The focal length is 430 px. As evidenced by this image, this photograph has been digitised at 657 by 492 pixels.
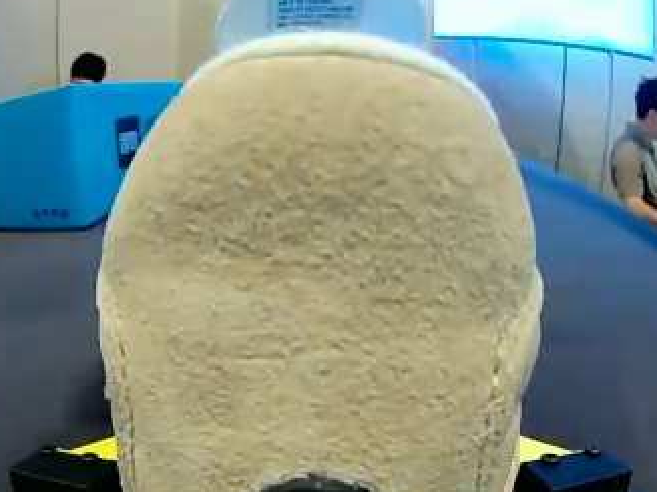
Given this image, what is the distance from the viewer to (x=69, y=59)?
1.948 m

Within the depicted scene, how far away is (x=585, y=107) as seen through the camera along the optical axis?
1.780m

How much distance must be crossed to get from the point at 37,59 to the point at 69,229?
85.06 inches

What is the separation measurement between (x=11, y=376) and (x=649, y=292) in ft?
1.369

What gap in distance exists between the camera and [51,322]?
209 mm

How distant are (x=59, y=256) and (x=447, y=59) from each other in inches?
84.70

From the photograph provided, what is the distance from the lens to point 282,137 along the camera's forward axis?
0.054m

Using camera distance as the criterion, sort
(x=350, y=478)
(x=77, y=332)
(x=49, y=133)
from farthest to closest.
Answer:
(x=49, y=133)
(x=77, y=332)
(x=350, y=478)

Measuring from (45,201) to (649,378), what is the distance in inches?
19.73

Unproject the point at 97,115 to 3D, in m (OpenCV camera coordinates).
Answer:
(-0.231, -0.134, 0.369)

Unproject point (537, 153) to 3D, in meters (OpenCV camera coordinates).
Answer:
(1.082, -0.490, 1.986)

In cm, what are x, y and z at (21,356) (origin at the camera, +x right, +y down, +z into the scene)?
(-16.1, 5.6, 17.5)

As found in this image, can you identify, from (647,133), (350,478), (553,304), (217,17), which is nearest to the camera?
(350,478)

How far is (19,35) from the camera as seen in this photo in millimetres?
1568

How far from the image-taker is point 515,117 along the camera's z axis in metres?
1.976

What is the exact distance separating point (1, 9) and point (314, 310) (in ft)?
7.893

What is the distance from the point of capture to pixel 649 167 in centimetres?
151.2

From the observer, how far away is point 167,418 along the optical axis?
0.181ft

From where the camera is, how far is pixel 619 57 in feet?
5.196

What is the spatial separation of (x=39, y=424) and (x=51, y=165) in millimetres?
298

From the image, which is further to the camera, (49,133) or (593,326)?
(49,133)

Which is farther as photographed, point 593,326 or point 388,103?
point 593,326
